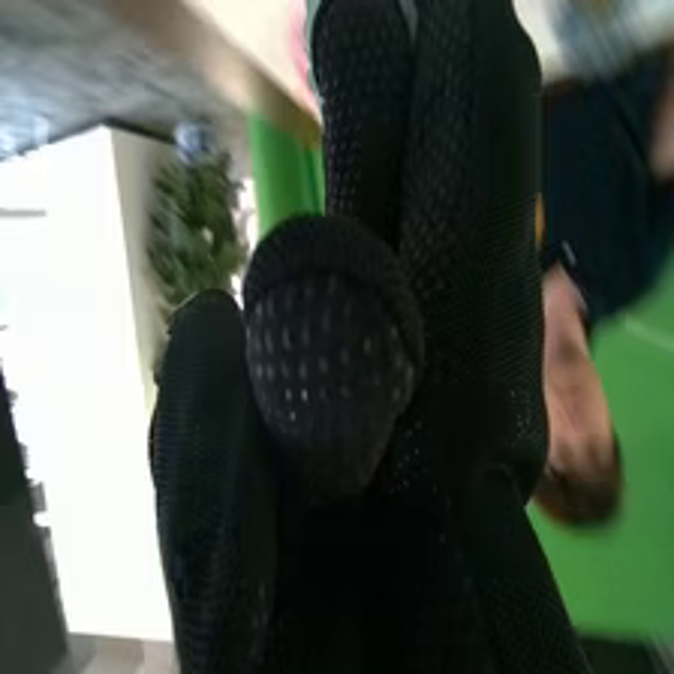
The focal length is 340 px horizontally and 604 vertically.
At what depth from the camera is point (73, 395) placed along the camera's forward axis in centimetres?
270.4

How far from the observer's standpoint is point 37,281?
8.654 ft

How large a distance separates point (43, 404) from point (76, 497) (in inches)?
19.69

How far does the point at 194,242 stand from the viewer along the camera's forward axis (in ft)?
8.891

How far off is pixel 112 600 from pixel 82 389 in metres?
1.040

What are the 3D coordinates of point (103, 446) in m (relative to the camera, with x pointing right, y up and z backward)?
(-1.902, -0.504, -2.714)

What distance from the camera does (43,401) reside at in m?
2.741

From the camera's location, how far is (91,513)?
2789 millimetres

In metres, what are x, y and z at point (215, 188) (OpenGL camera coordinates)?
(-1.038, 0.689, -2.816)

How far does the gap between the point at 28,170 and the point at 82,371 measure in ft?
3.045

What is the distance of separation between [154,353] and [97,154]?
3.022ft

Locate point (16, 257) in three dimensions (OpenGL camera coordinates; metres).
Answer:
(-2.527, 0.344, -2.636)

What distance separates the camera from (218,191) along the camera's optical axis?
282.7 cm

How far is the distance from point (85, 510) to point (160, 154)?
1767mm

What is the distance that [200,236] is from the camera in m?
2.737

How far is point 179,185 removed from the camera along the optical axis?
268.9 centimetres

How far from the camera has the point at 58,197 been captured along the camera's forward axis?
2.549 meters

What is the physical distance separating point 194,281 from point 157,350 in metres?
0.457
